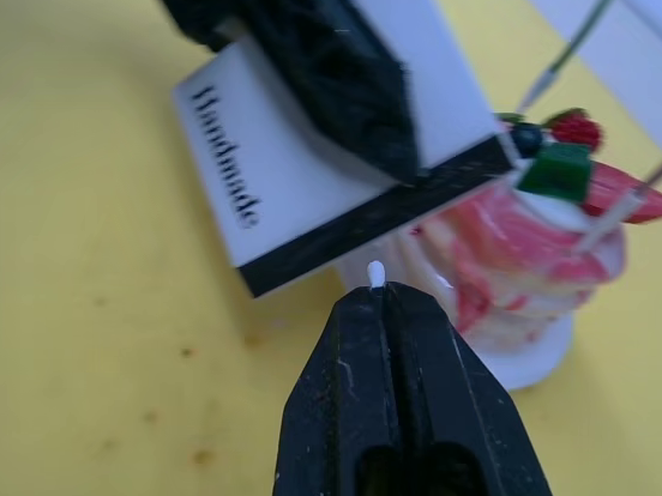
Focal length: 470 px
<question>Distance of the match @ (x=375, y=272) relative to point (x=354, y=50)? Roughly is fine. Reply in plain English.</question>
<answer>Approximately 55 millimetres.</answer>
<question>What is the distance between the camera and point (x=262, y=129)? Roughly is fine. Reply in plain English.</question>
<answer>I'd estimate 141 millimetres.</answer>
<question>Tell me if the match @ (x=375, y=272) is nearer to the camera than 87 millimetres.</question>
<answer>Nope</answer>
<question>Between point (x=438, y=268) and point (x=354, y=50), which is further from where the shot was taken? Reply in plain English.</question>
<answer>Point (x=438, y=268) is the more distant one.</answer>
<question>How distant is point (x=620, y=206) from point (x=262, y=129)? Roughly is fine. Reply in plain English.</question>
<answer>~113 millimetres</answer>
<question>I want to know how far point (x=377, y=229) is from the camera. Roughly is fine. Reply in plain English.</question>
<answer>It's 127 millimetres away.</answer>
